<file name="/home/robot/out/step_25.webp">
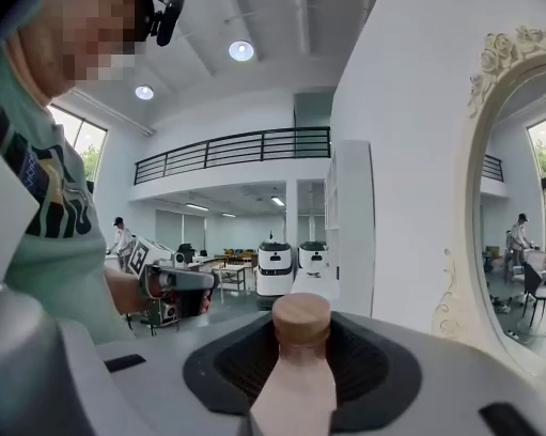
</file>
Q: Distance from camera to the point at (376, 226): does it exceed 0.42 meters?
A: Yes
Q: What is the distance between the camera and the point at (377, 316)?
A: About 0.789 meters
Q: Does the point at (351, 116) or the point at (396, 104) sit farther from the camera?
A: The point at (351, 116)
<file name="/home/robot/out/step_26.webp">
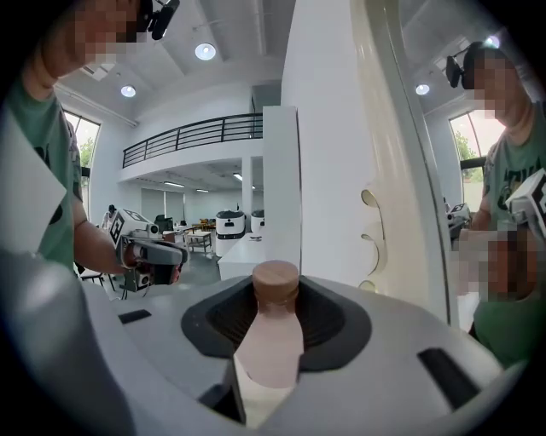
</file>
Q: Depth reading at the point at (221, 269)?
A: About 0.883 meters
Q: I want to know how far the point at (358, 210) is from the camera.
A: About 0.244 meters
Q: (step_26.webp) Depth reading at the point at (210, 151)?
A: About 3.000 meters
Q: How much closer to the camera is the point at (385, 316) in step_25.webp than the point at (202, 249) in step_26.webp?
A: 2.549 meters
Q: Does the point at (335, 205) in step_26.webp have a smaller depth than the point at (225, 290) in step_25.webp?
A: Yes
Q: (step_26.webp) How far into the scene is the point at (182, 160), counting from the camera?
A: About 3.036 meters
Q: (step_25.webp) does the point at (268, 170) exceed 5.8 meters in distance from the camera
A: No
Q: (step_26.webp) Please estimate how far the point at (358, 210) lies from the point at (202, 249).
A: About 3.867 meters
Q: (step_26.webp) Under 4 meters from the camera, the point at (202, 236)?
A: Yes
